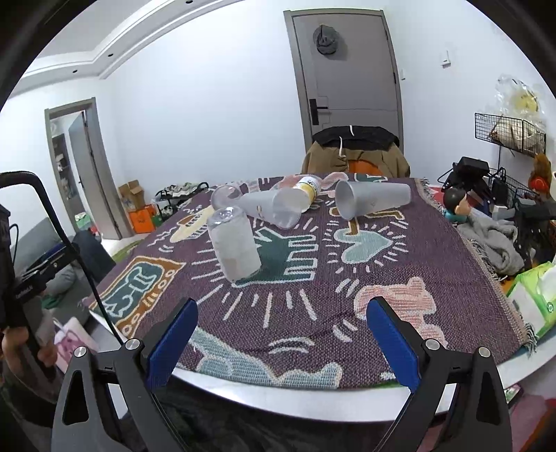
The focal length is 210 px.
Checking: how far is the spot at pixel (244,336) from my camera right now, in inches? about 9.4 in
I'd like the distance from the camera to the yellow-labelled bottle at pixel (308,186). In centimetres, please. about 50.6 cm
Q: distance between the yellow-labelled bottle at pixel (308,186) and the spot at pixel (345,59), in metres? about 1.612 m
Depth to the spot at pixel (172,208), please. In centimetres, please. about 209.4 cm
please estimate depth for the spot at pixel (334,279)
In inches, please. about 11.7 in
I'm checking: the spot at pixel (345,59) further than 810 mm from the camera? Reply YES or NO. YES
